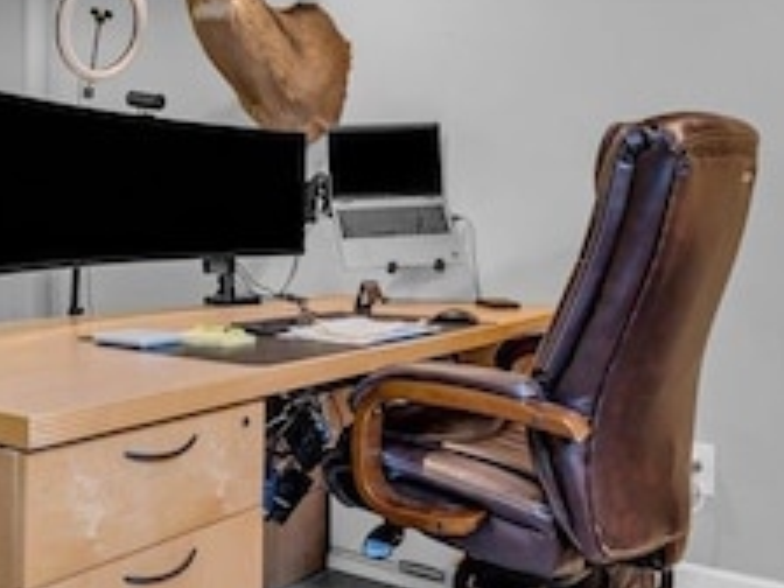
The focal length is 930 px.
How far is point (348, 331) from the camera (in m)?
2.133
